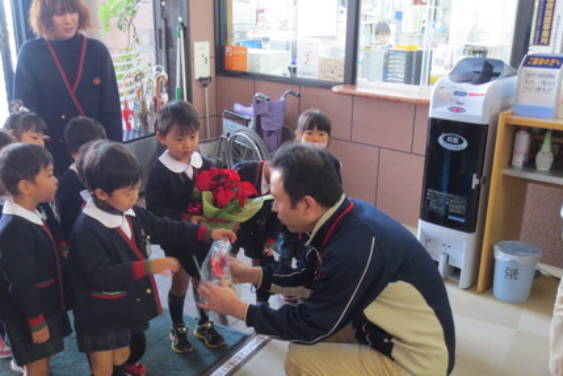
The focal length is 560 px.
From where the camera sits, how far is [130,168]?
1.69m

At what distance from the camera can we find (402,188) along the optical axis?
13.0 feet

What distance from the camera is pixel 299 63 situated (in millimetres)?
4489

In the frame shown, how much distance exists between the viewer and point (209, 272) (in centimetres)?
189

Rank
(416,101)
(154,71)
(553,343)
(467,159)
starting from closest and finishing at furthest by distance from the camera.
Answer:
1. (553,343)
2. (467,159)
3. (416,101)
4. (154,71)

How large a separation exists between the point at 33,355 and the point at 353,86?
303 cm

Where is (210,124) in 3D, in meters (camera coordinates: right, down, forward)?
(-0.64, -0.57, 5.01)

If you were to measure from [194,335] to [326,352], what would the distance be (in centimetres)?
94

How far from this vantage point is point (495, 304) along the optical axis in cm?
295

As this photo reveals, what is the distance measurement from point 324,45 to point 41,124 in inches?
98.3

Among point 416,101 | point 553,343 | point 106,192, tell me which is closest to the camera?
point 106,192

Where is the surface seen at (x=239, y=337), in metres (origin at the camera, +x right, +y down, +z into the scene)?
(-0.19, 0.69, 2.55)

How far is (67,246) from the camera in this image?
76.3 inches

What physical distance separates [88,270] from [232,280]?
0.52 metres

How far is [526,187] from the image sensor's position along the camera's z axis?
331 centimetres

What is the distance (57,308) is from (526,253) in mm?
2324

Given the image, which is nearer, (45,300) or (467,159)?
(45,300)

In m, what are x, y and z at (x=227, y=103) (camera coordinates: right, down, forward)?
(-0.48, -0.74, 4.96)

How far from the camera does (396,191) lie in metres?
3.98

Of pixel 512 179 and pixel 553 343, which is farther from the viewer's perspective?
pixel 512 179

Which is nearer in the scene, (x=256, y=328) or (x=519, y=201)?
(x=256, y=328)

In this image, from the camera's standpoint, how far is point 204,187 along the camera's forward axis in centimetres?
217

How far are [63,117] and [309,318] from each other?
1.64 metres
